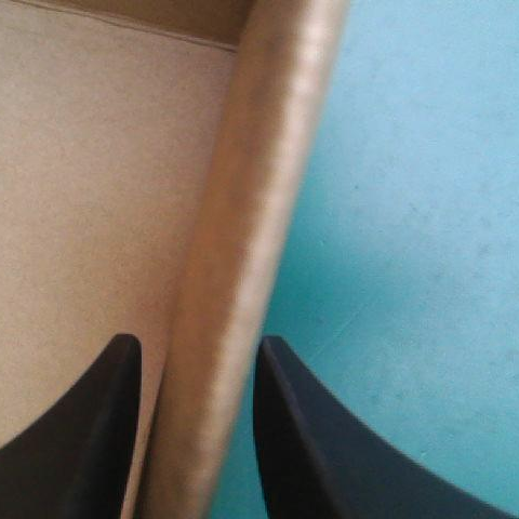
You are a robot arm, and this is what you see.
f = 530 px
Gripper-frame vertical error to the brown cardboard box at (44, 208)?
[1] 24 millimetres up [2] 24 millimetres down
[1] 24 millimetres up
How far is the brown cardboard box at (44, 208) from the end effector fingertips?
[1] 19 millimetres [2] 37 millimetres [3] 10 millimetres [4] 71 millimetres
[4] 71 millimetres
